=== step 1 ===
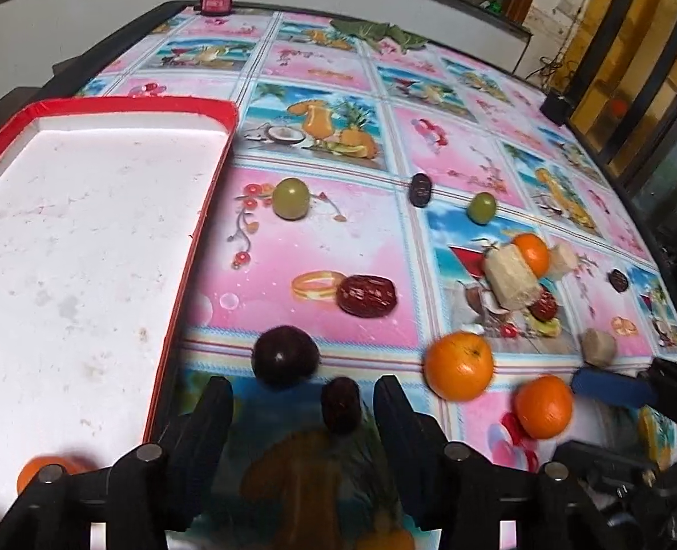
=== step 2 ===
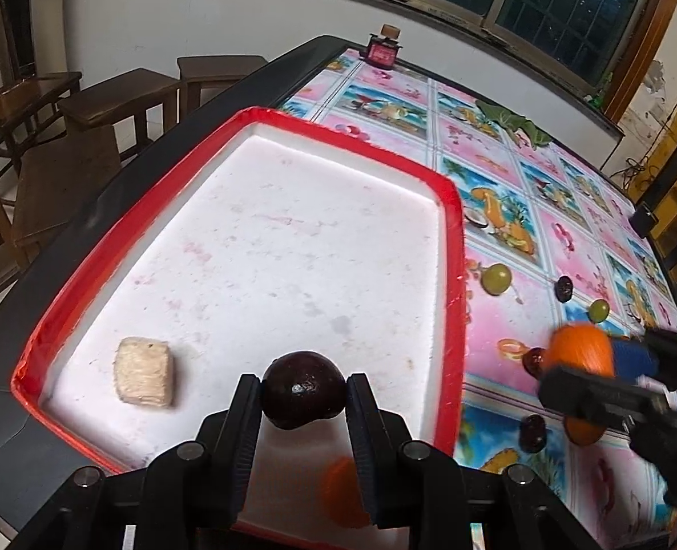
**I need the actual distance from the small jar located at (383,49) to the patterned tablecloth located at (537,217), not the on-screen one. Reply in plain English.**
Around 0.424 m, point to point.

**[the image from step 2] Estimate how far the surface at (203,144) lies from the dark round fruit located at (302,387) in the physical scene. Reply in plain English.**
Roughly 0.208 m.

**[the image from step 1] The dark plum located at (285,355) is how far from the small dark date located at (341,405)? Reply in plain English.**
Around 0.032 m, point to point.

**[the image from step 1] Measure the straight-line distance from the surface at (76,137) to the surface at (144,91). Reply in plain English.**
They're about 0.095 m apart.

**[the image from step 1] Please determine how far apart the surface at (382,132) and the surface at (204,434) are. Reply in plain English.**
It comes to 0.302 m.

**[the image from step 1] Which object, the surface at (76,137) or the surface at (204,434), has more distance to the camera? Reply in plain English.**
My answer is the surface at (76,137).

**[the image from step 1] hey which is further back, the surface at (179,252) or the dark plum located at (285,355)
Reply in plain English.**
It would be the surface at (179,252).

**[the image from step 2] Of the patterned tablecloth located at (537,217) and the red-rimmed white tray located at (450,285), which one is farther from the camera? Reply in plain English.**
The patterned tablecloth, I'd say.

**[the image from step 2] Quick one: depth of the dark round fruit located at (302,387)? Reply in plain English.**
Roughly 0.110 m.

